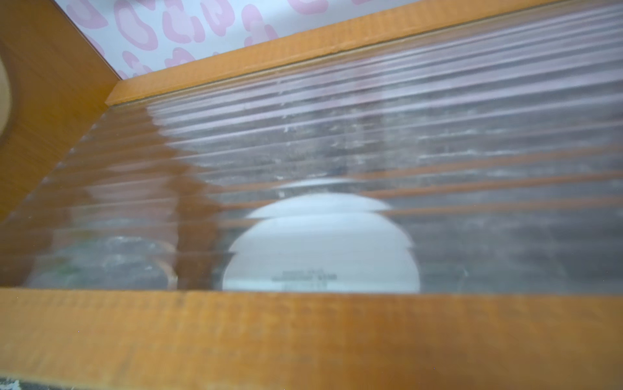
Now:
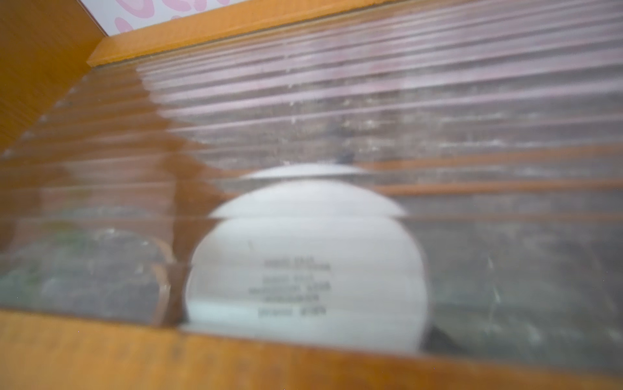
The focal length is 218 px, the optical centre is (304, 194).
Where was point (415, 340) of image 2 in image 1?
moved
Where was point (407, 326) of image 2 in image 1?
moved
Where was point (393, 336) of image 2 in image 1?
moved
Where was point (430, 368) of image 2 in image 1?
on the gripper
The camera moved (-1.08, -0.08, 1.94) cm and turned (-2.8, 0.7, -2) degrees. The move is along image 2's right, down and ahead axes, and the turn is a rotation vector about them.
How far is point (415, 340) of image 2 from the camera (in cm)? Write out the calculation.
Match in image 1: it moved, so can't triangulate
Estimated depth: about 7.6 cm
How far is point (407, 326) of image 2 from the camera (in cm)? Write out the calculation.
Match in image 1: it moved, so can't triangulate
Estimated depth: about 8.2 cm
